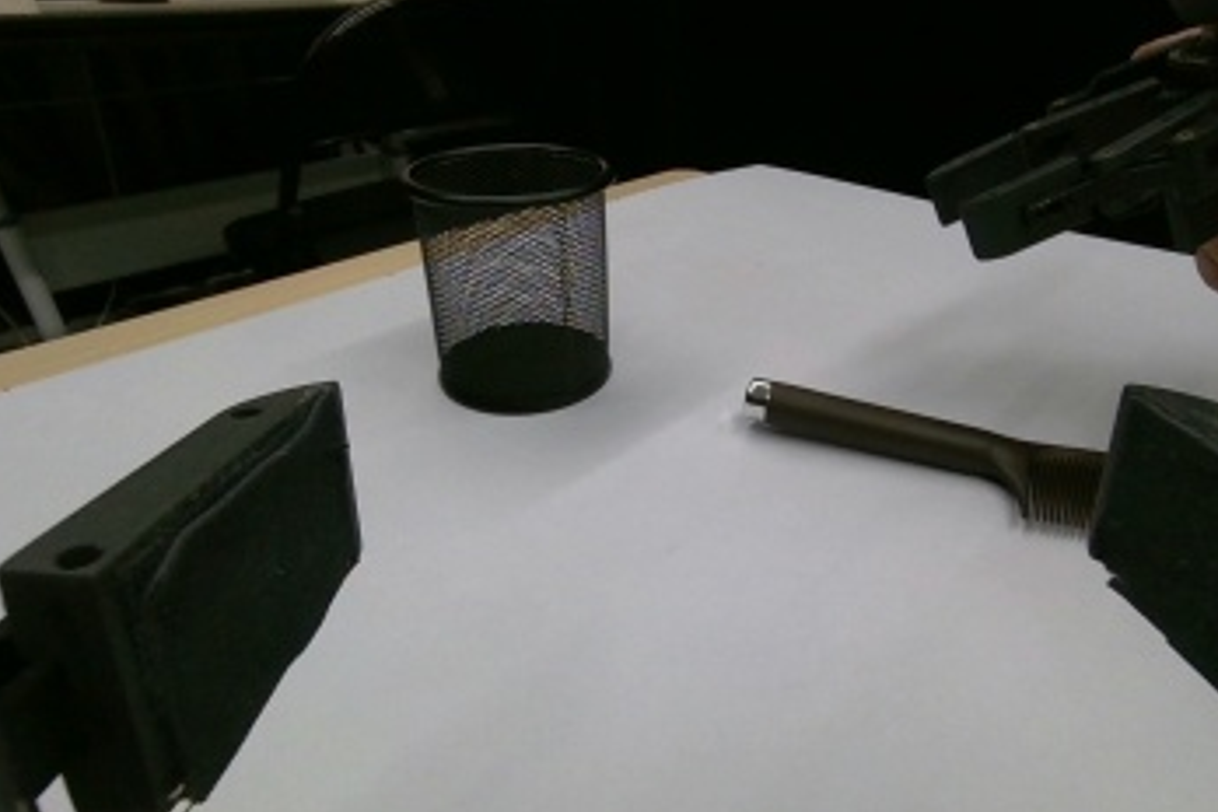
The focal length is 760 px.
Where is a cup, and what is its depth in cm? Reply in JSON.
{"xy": [516, 267], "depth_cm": 30.6}
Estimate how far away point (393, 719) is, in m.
0.21
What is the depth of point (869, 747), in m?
0.20
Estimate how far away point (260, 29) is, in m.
1.00
